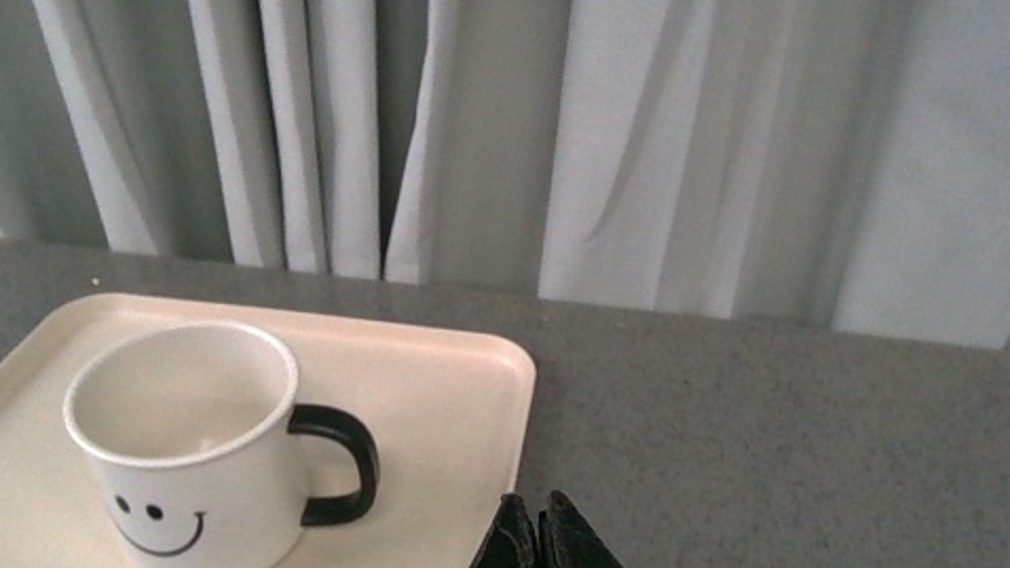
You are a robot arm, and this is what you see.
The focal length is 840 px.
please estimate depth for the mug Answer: 39.8cm
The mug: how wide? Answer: 8.4cm
